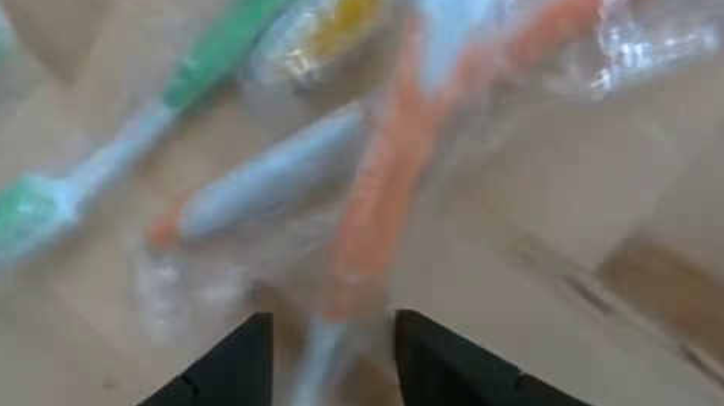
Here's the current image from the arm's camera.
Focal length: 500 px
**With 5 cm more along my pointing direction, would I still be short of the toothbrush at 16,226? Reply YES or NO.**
NO

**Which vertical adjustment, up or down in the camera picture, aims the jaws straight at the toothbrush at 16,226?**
up

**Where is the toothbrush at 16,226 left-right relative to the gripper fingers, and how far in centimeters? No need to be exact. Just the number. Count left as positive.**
9

